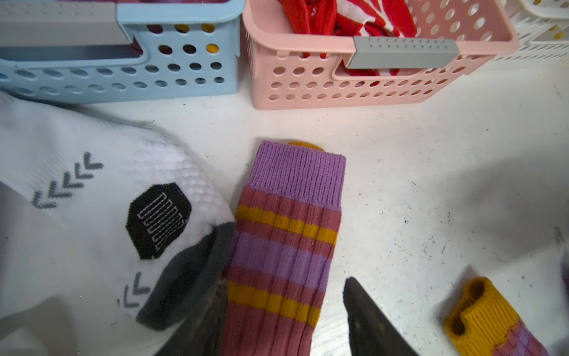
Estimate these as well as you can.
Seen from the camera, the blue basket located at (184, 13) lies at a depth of 10 cm.
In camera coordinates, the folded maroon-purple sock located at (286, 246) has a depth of 15 cm.
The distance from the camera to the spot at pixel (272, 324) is 13 cm.
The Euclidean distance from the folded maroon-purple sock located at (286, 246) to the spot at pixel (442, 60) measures 17 cm.
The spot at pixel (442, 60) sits 14 cm from the camera.
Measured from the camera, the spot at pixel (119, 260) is 13 cm away.
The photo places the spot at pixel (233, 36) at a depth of 13 cm.
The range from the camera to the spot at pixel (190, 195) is 14 cm.
